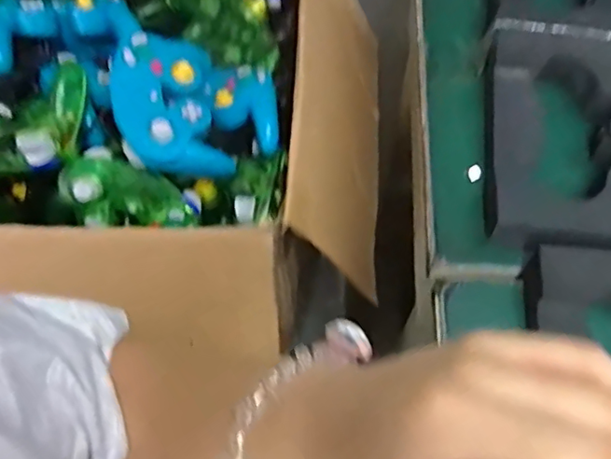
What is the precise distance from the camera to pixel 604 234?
37.7 centimetres

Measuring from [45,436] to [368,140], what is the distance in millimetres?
566

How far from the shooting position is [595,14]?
1.601 feet

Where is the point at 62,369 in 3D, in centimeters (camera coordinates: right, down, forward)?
(-10.2, 6.0, 23.9)

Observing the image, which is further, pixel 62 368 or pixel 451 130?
pixel 451 130

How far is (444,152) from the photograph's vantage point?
457 millimetres

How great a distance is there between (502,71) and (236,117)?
24.9 cm

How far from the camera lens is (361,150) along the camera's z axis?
0.69 m

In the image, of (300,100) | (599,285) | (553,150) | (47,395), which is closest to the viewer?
(47,395)

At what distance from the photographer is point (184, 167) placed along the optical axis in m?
0.51

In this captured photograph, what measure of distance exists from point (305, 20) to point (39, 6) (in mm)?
258

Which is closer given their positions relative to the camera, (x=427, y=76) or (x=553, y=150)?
(x=553, y=150)

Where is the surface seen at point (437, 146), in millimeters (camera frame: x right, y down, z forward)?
(111, -70, 462)

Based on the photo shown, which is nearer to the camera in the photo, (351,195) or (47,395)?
(47,395)

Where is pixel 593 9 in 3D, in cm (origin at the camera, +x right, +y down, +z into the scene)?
(25.8, -19.5, 48.7)

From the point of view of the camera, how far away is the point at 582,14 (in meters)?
0.49

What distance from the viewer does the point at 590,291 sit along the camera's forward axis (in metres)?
0.35

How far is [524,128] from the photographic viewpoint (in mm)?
437

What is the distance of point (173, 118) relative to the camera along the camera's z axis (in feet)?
1.67

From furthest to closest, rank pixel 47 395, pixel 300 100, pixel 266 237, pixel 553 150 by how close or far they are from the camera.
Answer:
pixel 300 100, pixel 266 237, pixel 553 150, pixel 47 395

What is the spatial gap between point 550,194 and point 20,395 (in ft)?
1.17

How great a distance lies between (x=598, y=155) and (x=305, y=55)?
31.2 cm

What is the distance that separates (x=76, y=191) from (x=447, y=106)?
33.0 cm
